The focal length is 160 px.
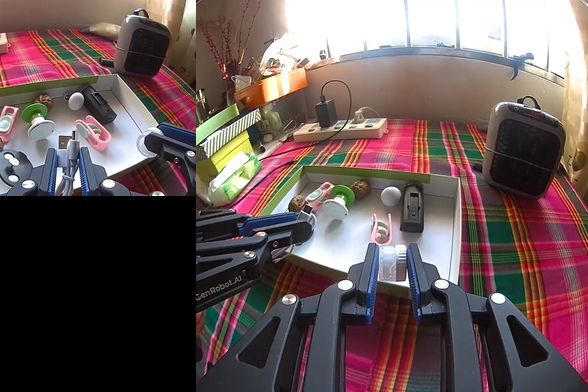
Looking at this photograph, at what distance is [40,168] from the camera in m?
0.09

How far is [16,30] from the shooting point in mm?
442

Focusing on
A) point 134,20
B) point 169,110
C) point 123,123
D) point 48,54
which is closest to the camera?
point 123,123

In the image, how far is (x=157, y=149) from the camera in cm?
13.5

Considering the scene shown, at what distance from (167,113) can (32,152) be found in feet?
0.81

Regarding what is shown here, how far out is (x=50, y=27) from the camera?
1.637ft

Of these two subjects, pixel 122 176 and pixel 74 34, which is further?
pixel 74 34

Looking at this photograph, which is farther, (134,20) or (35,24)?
(35,24)

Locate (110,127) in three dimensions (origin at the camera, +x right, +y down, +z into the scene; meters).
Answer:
(0.018, 0.041, 0.227)

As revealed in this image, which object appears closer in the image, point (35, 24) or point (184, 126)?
point (184, 126)

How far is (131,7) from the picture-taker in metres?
0.58

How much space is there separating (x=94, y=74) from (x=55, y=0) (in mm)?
321

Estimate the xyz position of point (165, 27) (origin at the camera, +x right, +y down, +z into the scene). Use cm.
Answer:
(14.6, -14.8, 29.9)

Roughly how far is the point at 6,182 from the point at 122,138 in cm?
15.7

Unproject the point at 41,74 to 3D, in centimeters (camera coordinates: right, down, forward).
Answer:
(-10.0, -4.2, 27.6)

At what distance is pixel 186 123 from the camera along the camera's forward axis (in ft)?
0.95

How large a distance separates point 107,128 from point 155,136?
9.7 cm

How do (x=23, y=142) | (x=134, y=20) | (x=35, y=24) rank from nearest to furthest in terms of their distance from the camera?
(x=23, y=142) < (x=134, y=20) < (x=35, y=24)

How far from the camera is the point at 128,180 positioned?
174mm

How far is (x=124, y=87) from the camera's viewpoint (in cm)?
25.8

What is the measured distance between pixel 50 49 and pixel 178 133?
331 millimetres

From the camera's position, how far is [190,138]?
0.14m

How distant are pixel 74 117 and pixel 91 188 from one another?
155 millimetres
